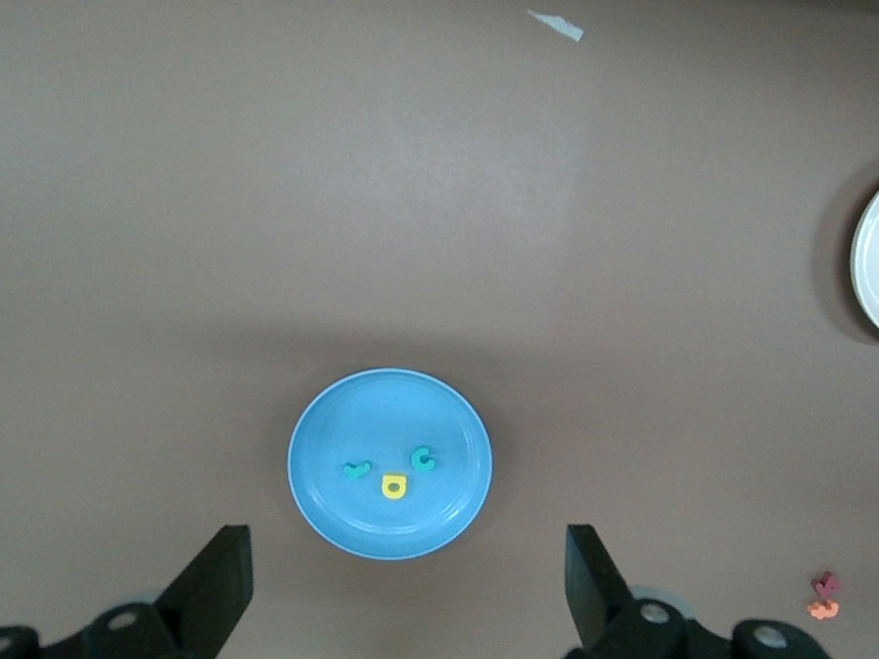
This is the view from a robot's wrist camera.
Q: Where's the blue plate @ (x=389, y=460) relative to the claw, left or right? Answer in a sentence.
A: Relative to my fingers, the blue plate @ (x=389, y=460) is on my left.
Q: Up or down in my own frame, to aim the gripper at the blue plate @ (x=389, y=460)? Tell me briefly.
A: Shift down.
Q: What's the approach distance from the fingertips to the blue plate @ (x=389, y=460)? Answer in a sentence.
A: In the gripper's forward direction, the gap from the tips to the blue plate @ (x=389, y=460) measures 14.4 in.
